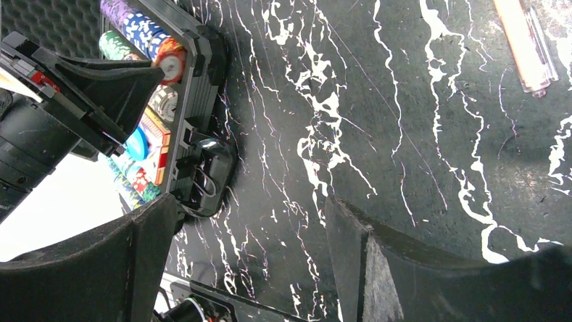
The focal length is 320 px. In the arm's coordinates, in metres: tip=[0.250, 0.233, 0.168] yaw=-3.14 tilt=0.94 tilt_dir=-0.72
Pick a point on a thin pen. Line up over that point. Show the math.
Thin pen: pixel (523, 38)
Spot straight below the gripper: (390, 145)
Gap right in the image ≈ 0.071 m
Gap up in the image ≈ 0.077 m
Image right, in the arm's axes = (cos(yaw), sin(yaw)) = (cos(-3.14), sin(-3.14)) = (-1.000, -0.002)
Image up, in the arm's axes = (-sin(yaw), cos(yaw)) = (0.002, -1.000)
Move = gap right * image right + gap up * image up = 0.071 * (-1.000, -0.002) + 0.077 * (0.002, -1.000) = (-0.071, -0.077) m
Goal = tip + move = (0.250, 0.233) + (-0.071, -0.077) = (0.179, 0.156) m
Length of the move = sqrt((-0.071)^2 + (-0.077)^2) = 0.105 m
Already lined up (within 0.02 m)? 0.105 >= 0.02, so no
